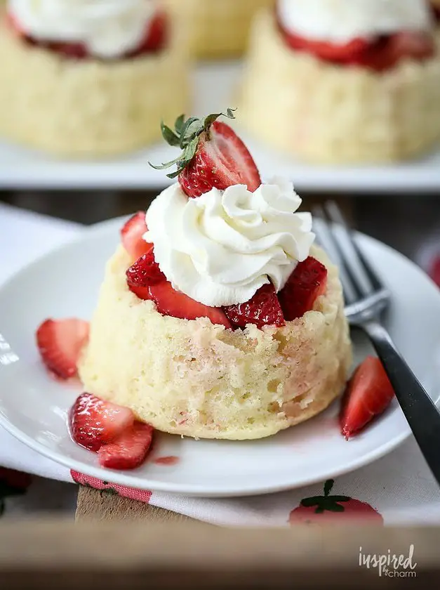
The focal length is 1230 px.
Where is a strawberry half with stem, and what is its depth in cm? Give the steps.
Pixel: (209, 155)
Opposite edges: (161, 127), (260, 182)
Size in the image = √((260 - 161)² + (182 - 127)²) = 113 px
True size ≈ 3.5 cm
Distance from the camera = focal length × true size / size in the image = 1230 × 3.5 / 113 = 38.1 cm
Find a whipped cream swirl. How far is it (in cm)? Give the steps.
Pixel: (229, 240)
Opposite edges: (146, 240), (311, 233)
Size in the image = √((311 - 146)² + (240 - 233)²) = 165 px
True size ≈ 5.0 cm
Distance from the camera = focal length × true size / size in the image = 1230 × 5.0 / 165 = 37.3 cm
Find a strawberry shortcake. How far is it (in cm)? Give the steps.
Pixel: (217, 301)
Opposite edges: (217, 116), (217, 436)
Size in the image = 436 - 116 = 320 px
True size ≈ 9.8 cm
Distance from the camera = focal length × true size / size in the image = 1230 × 9.8 / 320 = 37.7 cm
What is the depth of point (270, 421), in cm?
37.7
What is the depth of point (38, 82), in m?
0.555
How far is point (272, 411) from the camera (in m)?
0.378
